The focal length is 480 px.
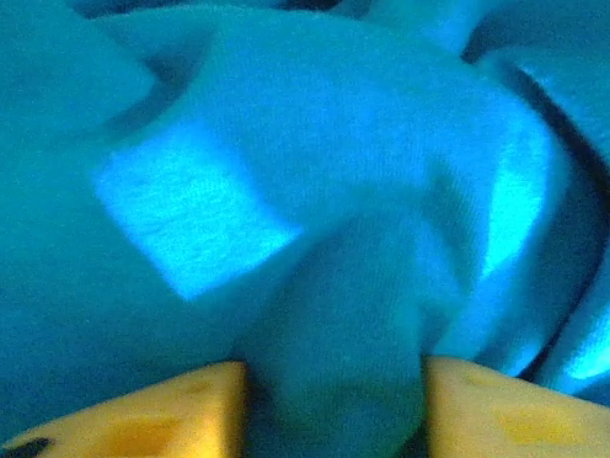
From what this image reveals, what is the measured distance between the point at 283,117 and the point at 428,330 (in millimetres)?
44

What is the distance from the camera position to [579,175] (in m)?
0.09

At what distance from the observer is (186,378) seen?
0.09 meters

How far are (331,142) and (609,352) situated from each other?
6.4cm

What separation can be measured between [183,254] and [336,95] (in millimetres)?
37

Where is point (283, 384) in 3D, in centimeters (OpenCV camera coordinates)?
(-0.4, 2.6, 8.3)

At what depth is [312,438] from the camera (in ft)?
0.27

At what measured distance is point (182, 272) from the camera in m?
0.08

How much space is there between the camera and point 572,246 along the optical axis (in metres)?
0.09

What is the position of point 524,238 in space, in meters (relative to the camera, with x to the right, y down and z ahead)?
(0.041, 0.002, 0.088)

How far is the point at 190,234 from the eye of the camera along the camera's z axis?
0.08 m

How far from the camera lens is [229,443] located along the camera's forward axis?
0.08m

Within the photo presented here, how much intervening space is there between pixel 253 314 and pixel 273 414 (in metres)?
0.02

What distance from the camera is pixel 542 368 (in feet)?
0.29

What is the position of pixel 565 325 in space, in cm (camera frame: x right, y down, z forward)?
(4.9, 1.8, 8.9)

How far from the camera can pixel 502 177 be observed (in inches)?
3.33

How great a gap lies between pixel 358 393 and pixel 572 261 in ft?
0.16
